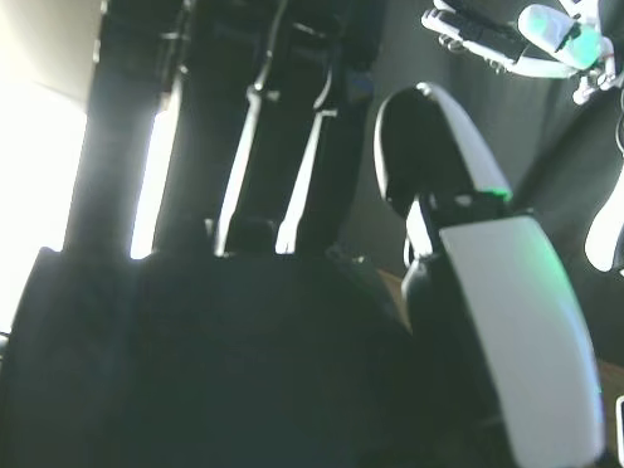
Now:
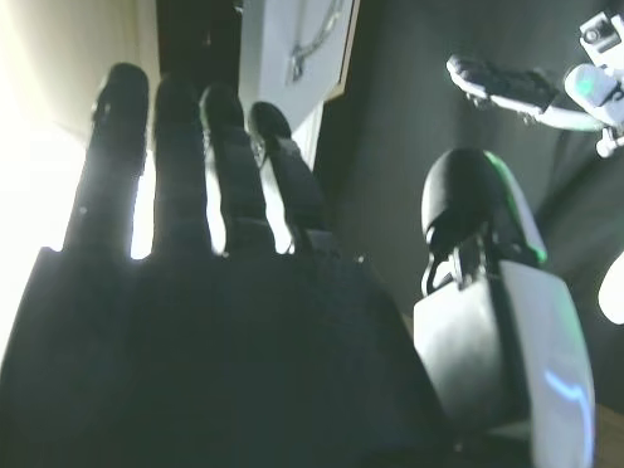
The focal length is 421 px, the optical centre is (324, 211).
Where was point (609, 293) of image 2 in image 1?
[594, 241]
